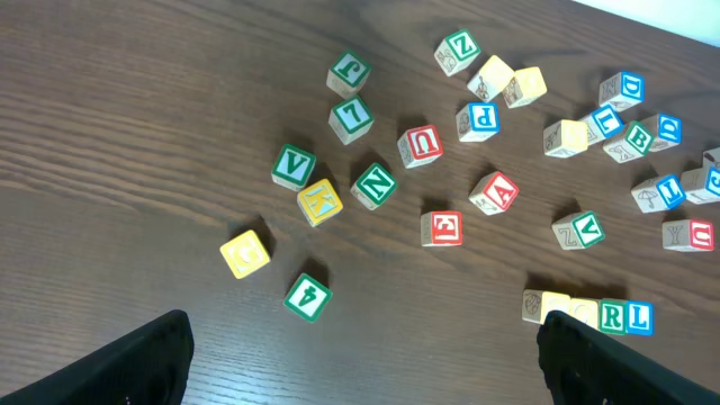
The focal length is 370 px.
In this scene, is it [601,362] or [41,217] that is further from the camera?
[41,217]

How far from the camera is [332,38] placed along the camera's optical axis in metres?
0.377

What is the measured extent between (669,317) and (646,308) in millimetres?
71

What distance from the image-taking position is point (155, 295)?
1.007 feet

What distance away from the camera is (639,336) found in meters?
0.384

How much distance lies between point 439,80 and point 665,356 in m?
0.380

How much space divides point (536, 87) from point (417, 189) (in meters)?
0.164

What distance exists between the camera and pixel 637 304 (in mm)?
355

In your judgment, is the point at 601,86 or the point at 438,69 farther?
the point at 601,86

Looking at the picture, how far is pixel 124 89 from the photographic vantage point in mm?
331

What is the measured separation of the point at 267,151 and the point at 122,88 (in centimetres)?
14.2

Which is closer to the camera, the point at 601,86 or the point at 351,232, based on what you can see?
the point at 351,232

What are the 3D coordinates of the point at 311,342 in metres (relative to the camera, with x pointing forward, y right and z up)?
(0.324, -0.046, -0.124)

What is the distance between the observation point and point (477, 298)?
1.175 feet

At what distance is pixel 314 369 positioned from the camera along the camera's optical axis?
1.050 feet

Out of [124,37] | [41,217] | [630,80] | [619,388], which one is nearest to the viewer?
[619,388]

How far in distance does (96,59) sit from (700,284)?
26.34 inches

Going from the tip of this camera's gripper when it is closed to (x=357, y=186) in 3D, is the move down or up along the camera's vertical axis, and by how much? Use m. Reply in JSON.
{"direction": "up", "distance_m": 0.048}

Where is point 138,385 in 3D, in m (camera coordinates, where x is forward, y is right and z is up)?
(0.076, -0.047, -0.038)

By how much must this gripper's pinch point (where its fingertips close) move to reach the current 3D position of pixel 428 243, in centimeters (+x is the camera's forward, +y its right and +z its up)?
(24.5, 6.2, -0.4)

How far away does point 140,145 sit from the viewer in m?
0.325

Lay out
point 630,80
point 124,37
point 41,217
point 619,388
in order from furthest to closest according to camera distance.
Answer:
1. point 630,80
2. point 124,37
3. point 41,217
4. point 619,388

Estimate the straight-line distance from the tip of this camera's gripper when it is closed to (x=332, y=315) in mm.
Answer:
246

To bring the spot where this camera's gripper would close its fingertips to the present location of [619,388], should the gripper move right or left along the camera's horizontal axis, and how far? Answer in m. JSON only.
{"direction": "right", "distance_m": 0.049}

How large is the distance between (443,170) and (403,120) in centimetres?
6.6

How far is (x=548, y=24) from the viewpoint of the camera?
432 millimetres

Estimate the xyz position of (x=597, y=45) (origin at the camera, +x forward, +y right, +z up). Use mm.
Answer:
(440, 286, 191)
